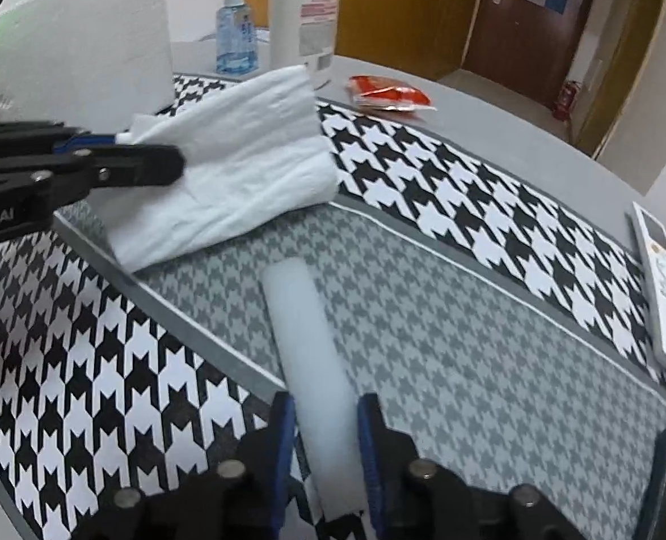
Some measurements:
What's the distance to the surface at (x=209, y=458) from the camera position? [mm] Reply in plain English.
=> The z-distance from the camera to the surface at (x=209, y=458) is 107 millimetres.
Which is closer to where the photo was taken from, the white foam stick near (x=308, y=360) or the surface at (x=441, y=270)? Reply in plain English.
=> In this photo, of the white foam stick near (x=308, y=360) and the surface at (x=441, y=270), the one closer to the camera is the white foam stick near (x=308, y=360).
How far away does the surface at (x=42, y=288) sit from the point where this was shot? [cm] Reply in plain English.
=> Seen from the camera, the surface at (x=42, y=288) lies at a depth of 14.8 centimetres.
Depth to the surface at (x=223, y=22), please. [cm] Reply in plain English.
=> The surface at (x=223, y=22) lies at roughly 30.4 centimetres from the camera.
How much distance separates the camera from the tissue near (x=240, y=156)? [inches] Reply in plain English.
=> In camera coordinates, the tissue near (x=240, y=156) has a depth of 6.1 inches.
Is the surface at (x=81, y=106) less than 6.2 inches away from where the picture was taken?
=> no
